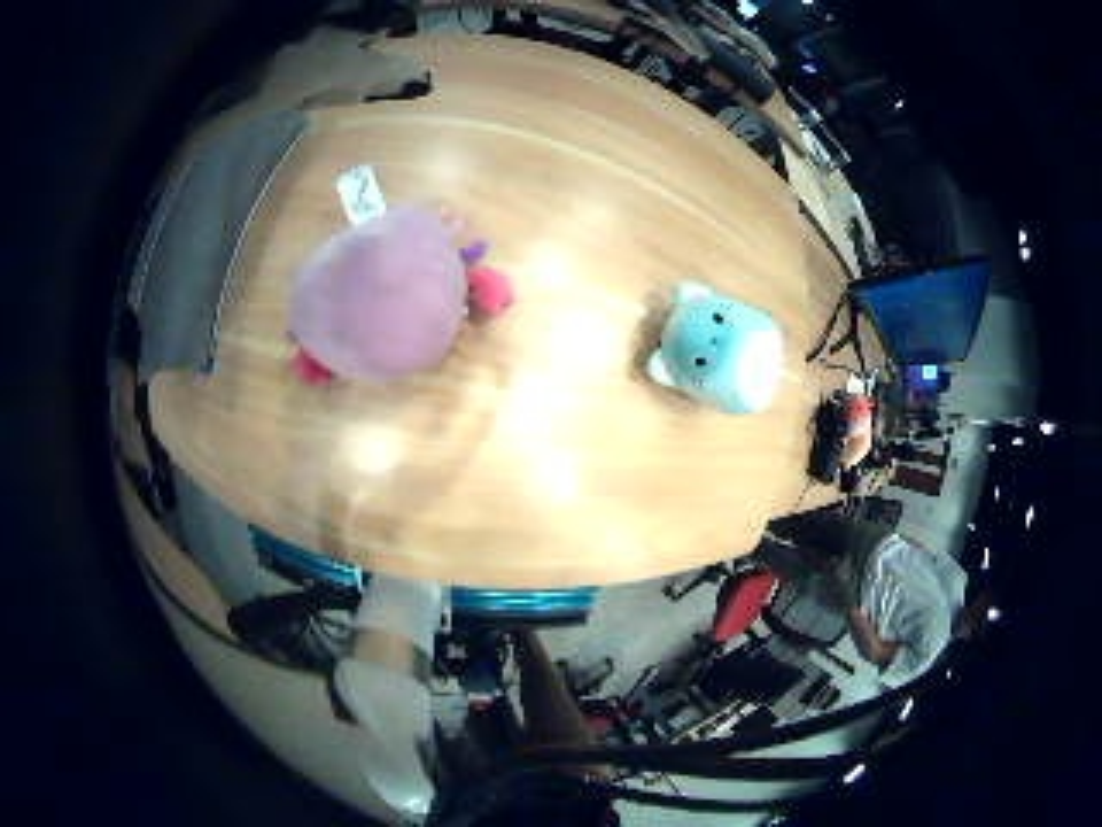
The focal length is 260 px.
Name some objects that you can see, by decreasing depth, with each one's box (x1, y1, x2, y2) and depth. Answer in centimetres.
light blue plush toy: [647, 283, 785, 414], 18.6 cm
pink plush toy: [289, 207, 513, 386], 11.8 cm

